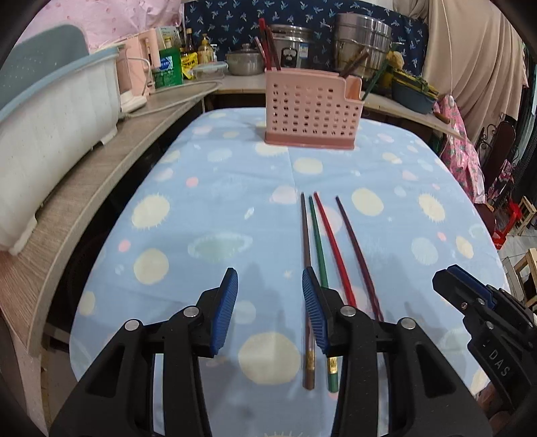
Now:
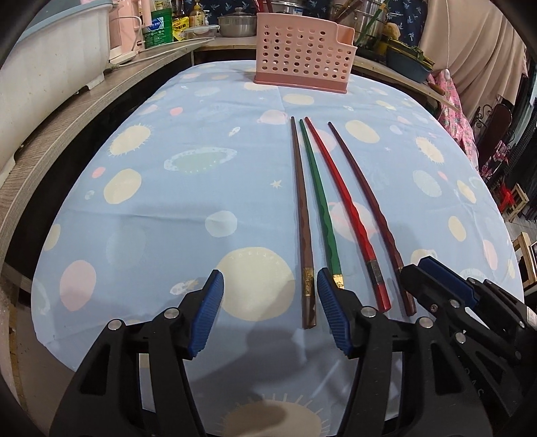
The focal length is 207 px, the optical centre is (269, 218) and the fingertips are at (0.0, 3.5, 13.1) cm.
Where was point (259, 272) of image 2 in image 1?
[273, 352]
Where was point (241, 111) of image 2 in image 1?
[254, 187]
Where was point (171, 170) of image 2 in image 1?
[194, 257]
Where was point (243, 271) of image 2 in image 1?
[258, 349]
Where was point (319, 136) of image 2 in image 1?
[326, 216]
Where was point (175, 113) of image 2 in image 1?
[191, 184]
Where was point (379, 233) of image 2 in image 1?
[371, 313]
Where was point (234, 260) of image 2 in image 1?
[251, 341]
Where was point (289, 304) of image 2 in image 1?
[294, 375]
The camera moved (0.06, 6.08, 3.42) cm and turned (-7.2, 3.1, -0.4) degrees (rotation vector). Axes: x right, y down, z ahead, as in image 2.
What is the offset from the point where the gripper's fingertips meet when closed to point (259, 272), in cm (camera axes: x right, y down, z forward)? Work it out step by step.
In image 1: (273, 352)
Lens distortion: too large to triangulate
Depth by eye ~ 13.3 cm
Right of the camera = (x - centre x) * depth / focal length = (259 - 269) * 13.3 / 207 = -0.6 cm
Down from the camera = (y - centre y) * depth / focal length = (272 - 218) * 13.3 / 207 = 3.5 cm
Offset = (right, down, depth) - fingertips = (-0.6, 3.5, 13.3) - (0.0, 3.5, 13.1) = (-0.6, 0.0, 0.2) cm
If I closed now, would that point be between the fingertips? yes
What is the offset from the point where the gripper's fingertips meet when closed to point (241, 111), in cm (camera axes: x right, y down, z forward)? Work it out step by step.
In image 1: (254, 187)
Lens distortion: too large to triangulate
Depth by eye ~ 24.9 cm
Right of the camera ~ -3.7 cm
Down from the camera ~ -14.2 cm
Offset = (right, down, depth) - fingertips = (-3.7, -14.2, 24.9) - (0.0, 3.5, 13.1) = (-3.7, -17.7, 11.8) cm
If I closed now, would that point be between the fingertips? no
